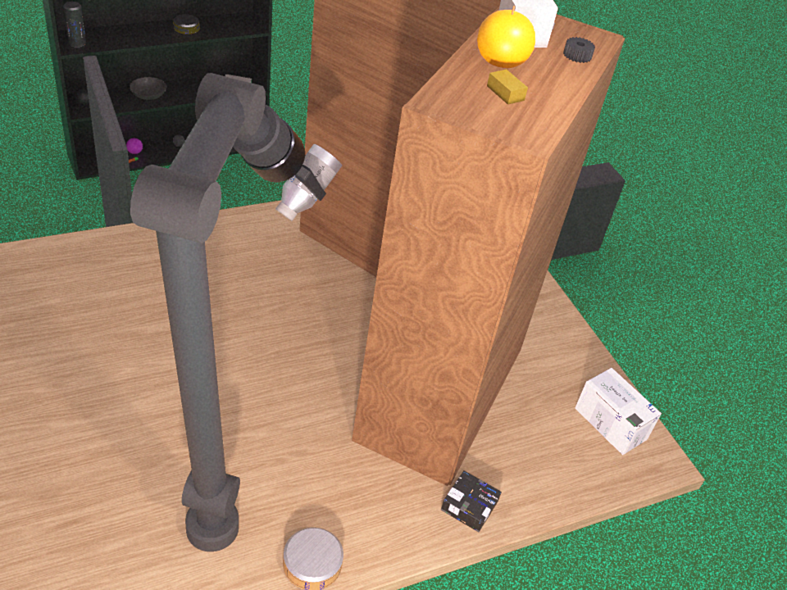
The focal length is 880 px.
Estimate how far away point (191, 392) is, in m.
0.995
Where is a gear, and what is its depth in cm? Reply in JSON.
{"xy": [579, 49], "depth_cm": 111.5}
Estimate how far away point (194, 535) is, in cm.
124.2
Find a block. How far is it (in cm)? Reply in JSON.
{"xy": [507, 87], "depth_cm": 102.2}
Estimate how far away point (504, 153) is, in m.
0.974
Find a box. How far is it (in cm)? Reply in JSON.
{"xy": [470, 501], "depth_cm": 134.3}
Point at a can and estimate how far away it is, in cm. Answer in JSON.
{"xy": [312, 559], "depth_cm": 123.6}
